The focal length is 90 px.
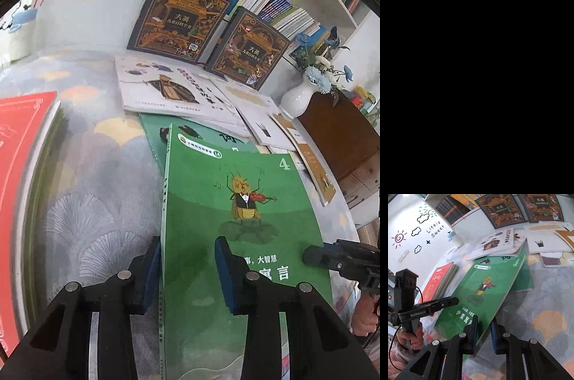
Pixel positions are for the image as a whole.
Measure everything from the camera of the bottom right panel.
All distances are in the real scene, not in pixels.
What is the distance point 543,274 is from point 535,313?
7.8 centimetres

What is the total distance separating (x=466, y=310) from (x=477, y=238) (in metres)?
0.501

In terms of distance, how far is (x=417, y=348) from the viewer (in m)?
0.144

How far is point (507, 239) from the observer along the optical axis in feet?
0.846

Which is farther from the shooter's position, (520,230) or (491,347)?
(520,230)

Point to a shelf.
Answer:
(472, 217)

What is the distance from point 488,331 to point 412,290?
202mm

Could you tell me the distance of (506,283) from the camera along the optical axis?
0.451ft

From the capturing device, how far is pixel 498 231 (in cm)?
40.6

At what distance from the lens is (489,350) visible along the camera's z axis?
11.4 centimetres

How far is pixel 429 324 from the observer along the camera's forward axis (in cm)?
24.5

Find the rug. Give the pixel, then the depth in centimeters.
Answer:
(553, 308), 9.5 centimeters

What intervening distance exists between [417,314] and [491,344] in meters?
0.138

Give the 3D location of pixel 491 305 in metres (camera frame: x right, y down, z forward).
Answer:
(0.016, 0.028, 0.130)

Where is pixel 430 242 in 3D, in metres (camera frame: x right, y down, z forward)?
(-1.007, -0.907, 1.379)

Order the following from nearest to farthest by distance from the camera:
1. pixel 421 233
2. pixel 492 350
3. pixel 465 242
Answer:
pixel 492 350 < pixel 465 242 < pixel 421 233

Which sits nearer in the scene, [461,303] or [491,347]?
[491,347]

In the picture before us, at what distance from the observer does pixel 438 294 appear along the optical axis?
0.933 feet

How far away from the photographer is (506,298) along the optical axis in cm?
15.2
